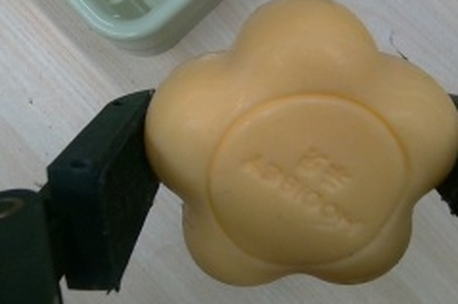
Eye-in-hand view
Let me know whether the yellow flower-shaped soap exceeds 22 mm in width. yes
distance from camera to the yellow flower-shaped soap? Report lengths in mm. about 70 mm
